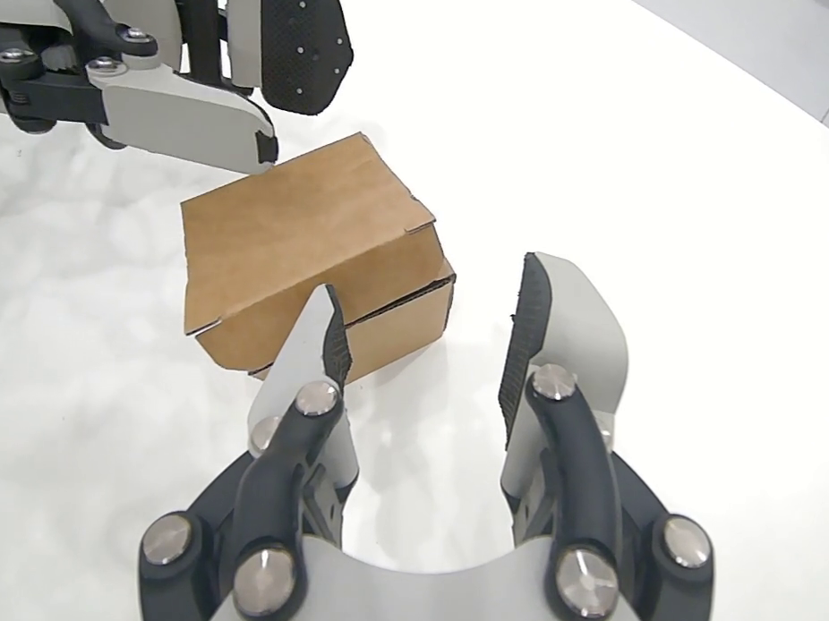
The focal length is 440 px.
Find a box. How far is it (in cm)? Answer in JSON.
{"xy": [333, 217], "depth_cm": 15.5}
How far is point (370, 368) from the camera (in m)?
0.222
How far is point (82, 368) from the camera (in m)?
0.233
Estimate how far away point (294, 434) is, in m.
0.079
